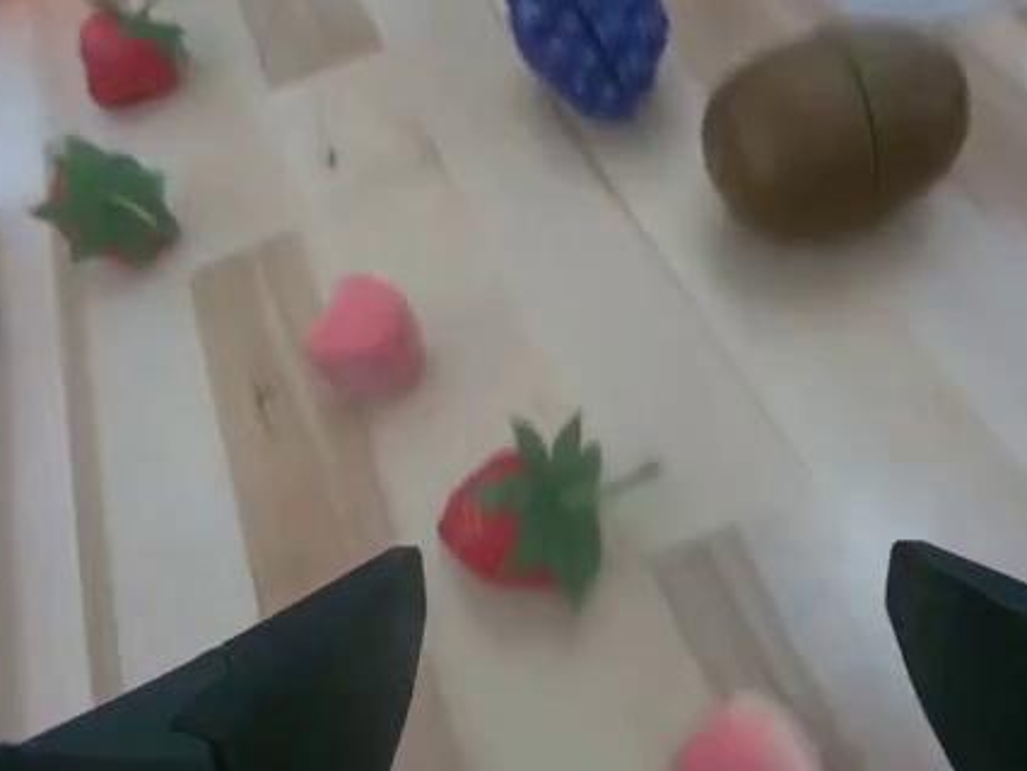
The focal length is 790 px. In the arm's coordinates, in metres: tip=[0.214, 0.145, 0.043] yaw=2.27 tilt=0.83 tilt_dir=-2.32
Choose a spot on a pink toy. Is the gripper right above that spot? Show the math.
Pink toy: at (750, 767)
Where the gripper would land: (675, 667)
Offset right in the picture ≈ 0.013 m
Offset up in the picture ≈ -0.022 m
Picture right, in the arm's axes = (cos(yaw), sin(yaw)) = (cos(2.27), sin(2.27)) = (-0.644, 0.765)
Picture up, in the arm's axes = (-sin(yaw), cos(yaw)) = (-0.765, -0.644)
Move = offset right × picture right + offset up × picture up = 0.013 × (-0.644, 0.765) + (-0.022) × (-0.765, -0.644) = (0.008, 0.024) m
Target = tip + move = (0.214, 0.145) + (0.008, 0.024) = (0.222, 0.169) m
Distance to move = √(0.008² + 0.024²) = 0.025 m
Lined up (within 0.02 m)? 0.025 ≥ 0.02, so no
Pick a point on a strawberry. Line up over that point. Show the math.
Strawberry: at (519, 528)
Where the gripper would land: (675, 667)
Offset right in the picture ≈ -0.030 m
Offset up in the picture ≈ 0.024 m
Picture right, in the arm's axes = (cos(yaw), sin(yaw)) = (cos(2.27), sin(2.27)) = (-0.644, 0.765)
Picture up, in the arm's axes = (-sin(yaw), cos(yaw)) = (-0.765, -0.644)
Move = offset right × picture right + offset up × picture up = -0.030 × (-0.644, 0.765) + 0.024 × (-0.765, -0.644) = (0.001, -0.038) m
Target = tip + move = (0.214, 0.145) + (0.001, -0.038) = (0.215, 0.107) m
Distance to move = √(0.001² + (-0.038)²) = 0.038 m
Lined up before the move (within 0.02 m)? 0.038 ≥ 0.02, so no
